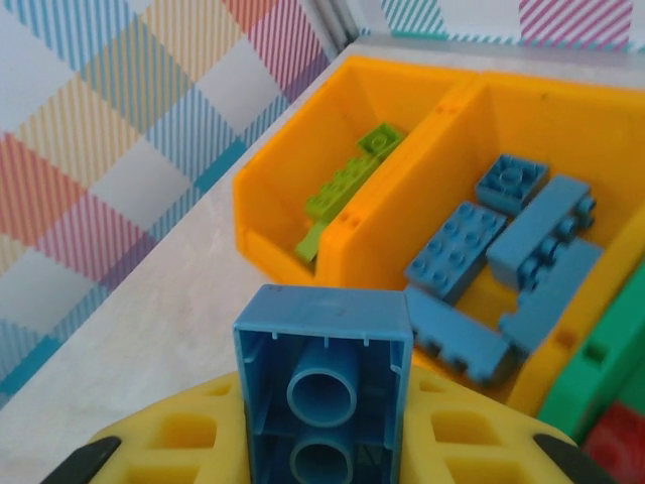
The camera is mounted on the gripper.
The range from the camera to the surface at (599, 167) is 8 inches.
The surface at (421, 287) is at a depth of 10 inches.
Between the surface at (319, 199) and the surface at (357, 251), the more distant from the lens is the surface at (319, 199).
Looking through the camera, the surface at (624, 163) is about 8 inches away.
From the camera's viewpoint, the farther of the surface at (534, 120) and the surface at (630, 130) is the surface at (534, 120).
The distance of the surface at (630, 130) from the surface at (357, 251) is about 6 inches.
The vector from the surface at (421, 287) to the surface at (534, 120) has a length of 5 inches.
